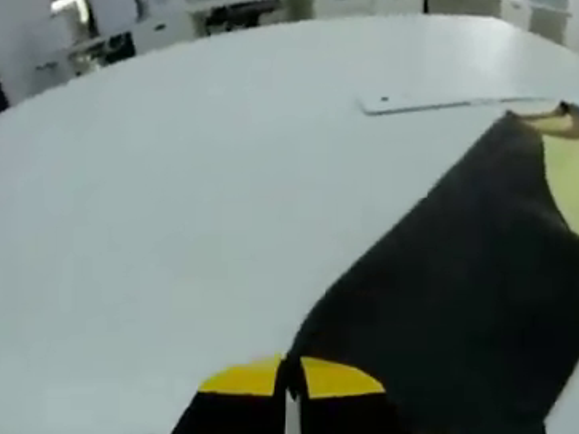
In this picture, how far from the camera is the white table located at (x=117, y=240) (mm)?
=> 246 mm.
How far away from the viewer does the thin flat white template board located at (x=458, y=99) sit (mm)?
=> 339 mm.
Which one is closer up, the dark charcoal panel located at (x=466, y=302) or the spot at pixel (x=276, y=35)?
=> The dark charcoal panel located at (x=466, y=302).
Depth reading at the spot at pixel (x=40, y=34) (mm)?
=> 2010 mm.
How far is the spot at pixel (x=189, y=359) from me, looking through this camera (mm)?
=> 165 mm.
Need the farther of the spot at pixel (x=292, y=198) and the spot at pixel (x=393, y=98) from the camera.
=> The spot at pixel (x=393, y=98).
